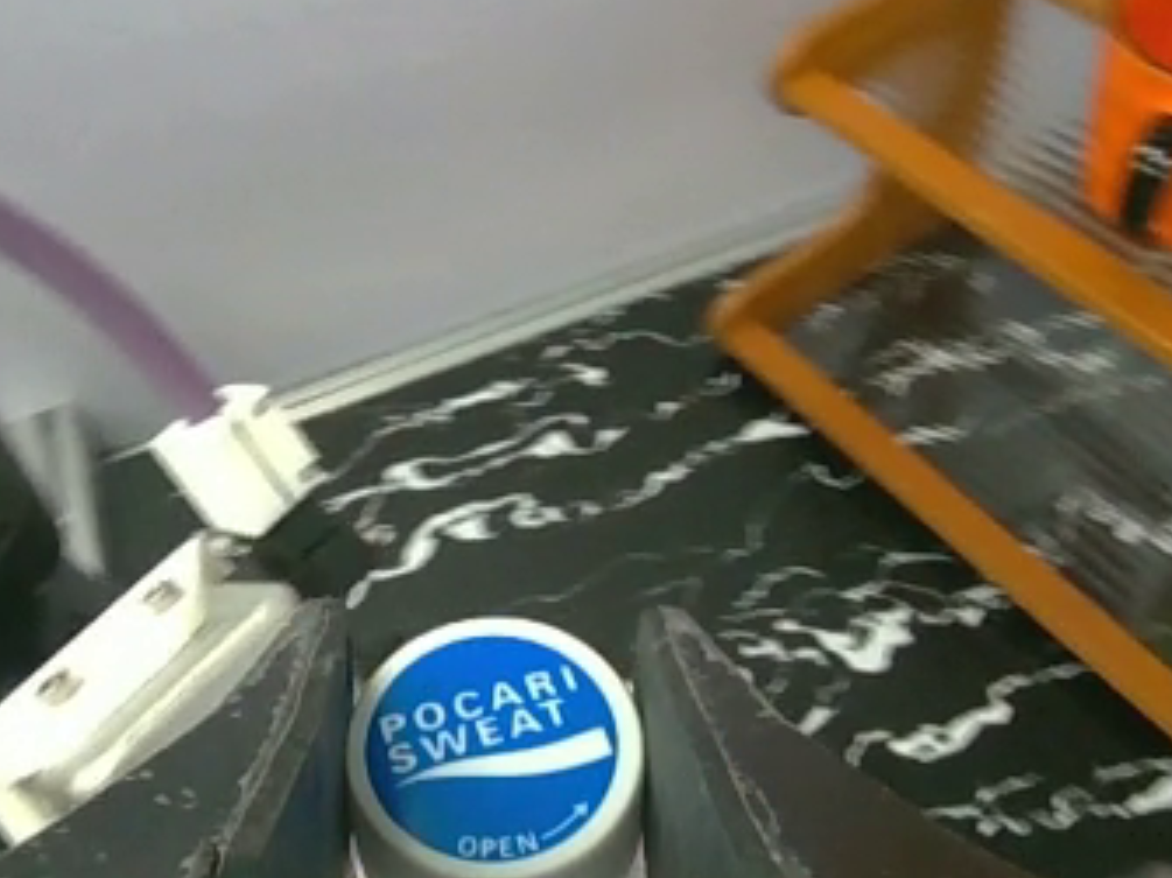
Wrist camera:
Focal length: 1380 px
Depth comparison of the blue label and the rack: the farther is the rack.
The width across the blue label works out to 0.02 meters.
